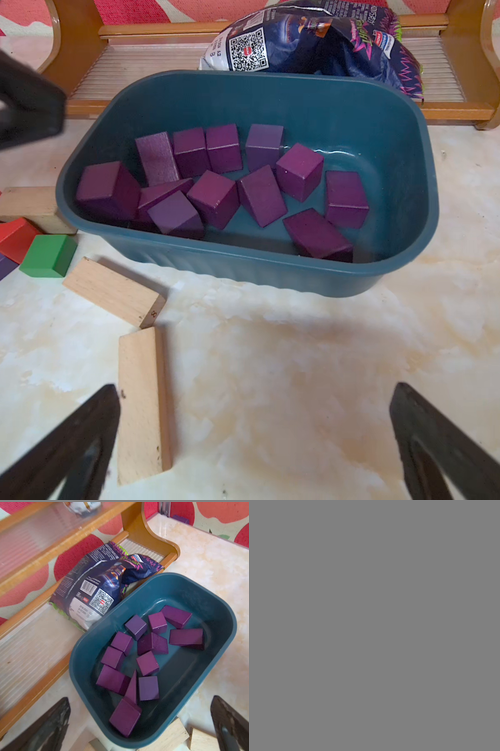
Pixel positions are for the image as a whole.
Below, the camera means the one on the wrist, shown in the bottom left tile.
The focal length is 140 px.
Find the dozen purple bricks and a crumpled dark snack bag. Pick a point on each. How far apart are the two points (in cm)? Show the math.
Dozen purple bricks: at (147, 663), depth ~ 22.4 cm
Crumpled dark snack bag: at (92, 588), depth ~ 24.3 cm
Offset in the image plane ~ 15.1 cm
Depth offset = 24.3 - 22.4 = 1.9 cm
Total distance = sqrt(offset in the image plane**2 + depth offset**2) = sqrt(15.1**2 + 1.9**2) = 15.2 cm
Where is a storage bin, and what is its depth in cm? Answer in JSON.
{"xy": [201, 596], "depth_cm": 24.7}
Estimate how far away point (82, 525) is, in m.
0.191
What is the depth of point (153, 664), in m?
0.222
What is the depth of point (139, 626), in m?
0.254
